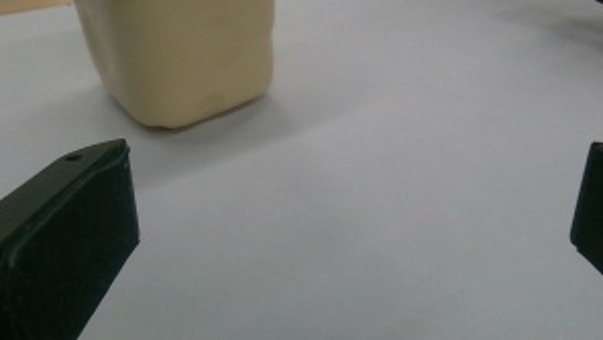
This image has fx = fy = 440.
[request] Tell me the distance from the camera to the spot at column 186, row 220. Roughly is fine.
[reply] About 0.19 m from the camera.
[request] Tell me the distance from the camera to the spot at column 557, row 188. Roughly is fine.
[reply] About 0.21 m from the camera.
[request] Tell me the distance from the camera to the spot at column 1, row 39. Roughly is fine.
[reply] About 0.31 m from the camera.
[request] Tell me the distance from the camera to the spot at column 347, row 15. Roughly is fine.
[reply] About 0.36 m from the camera.
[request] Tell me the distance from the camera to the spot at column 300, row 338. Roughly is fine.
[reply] About 0.15 m from the camera.
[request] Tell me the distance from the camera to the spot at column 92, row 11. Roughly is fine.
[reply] About 0.20 m from the camera.
